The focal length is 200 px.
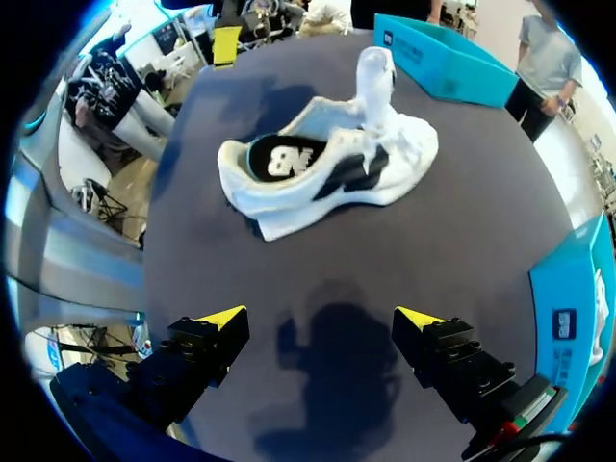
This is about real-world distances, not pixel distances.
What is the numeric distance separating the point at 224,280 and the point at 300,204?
5.62 inches

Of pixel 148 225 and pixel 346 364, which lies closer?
pixel 346 364

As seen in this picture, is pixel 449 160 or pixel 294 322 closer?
pixel 294 322

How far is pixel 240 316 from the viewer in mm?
94

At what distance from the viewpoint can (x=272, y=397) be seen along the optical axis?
0.614ft

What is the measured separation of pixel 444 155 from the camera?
0.273 m

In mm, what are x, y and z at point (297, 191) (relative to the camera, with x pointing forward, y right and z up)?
(183, -22, 42)

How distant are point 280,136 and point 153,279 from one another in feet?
0.992

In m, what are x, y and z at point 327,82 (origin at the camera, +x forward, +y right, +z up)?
(0.360, 0.014, 0.348)

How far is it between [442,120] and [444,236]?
0.828ft

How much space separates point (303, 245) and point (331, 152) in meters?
0.120

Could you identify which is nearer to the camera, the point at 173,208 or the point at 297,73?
the point at 173,208

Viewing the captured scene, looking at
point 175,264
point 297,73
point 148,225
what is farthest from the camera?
point 297,73

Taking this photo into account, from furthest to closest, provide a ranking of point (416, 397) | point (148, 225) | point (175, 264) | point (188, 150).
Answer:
1. point (188, 150)
2. point (148, 225)
3. point (175, 264)
4. point (416, 397)

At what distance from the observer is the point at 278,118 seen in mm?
326

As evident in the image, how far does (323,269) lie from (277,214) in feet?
0.272

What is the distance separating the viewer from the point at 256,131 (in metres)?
0.319

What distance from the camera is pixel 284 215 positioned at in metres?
0.219

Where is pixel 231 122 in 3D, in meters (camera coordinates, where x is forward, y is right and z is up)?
(0.339, -0.185, 0.235)

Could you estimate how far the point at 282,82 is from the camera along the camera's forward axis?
37.7cm

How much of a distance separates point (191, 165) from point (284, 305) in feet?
1.029

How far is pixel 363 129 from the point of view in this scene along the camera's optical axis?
0.175 metres

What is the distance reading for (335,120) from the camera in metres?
0.195
